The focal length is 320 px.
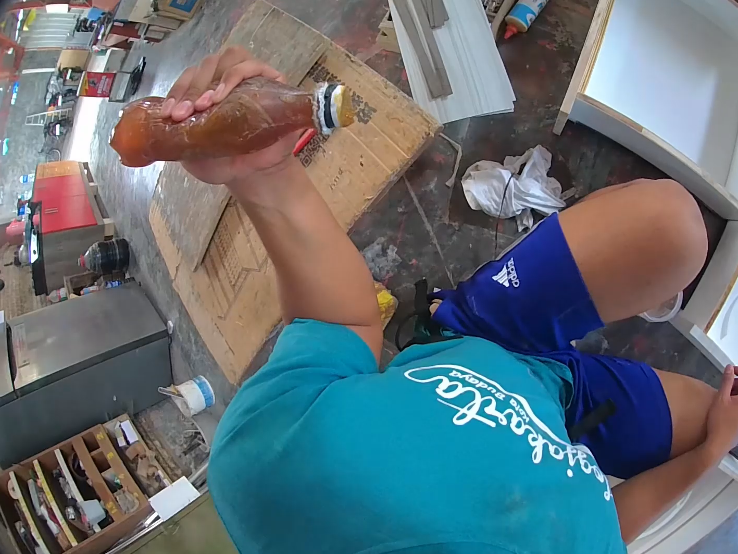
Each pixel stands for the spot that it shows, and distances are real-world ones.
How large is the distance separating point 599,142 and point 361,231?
67.3cm

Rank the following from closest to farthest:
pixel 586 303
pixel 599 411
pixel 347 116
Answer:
1. pixel 347 116
2. pixel 586 303
3. pixel 599 411

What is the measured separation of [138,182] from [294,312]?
210.0 cm

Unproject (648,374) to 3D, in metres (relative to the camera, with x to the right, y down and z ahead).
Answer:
(0.438, 0.156, 0.348)

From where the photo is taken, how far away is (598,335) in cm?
61.9

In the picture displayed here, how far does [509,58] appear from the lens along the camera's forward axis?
59.9cm

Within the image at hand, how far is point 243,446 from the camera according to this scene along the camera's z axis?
0.183 meters

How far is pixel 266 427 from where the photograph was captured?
0.194 metres

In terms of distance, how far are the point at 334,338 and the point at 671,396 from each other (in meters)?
0.495

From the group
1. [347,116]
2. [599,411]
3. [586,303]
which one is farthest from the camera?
[599,411]

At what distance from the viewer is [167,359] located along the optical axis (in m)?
1.747

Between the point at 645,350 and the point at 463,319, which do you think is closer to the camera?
the point at 463,319

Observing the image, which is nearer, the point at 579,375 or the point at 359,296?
the point at 359,296

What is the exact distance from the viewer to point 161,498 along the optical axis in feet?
3.924

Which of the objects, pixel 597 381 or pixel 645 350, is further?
pixel 645 350

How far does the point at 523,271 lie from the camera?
35.7 centimetres

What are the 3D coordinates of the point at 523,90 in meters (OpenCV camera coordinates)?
(0.352, -0.458, 0.611)

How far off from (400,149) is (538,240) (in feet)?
0.685

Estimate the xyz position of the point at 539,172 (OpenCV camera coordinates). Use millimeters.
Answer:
(367, -234, 604)

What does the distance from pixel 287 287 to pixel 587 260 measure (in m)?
0.318

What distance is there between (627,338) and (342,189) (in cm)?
71.3

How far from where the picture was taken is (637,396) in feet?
1.101

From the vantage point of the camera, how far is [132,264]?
1919 millimetres
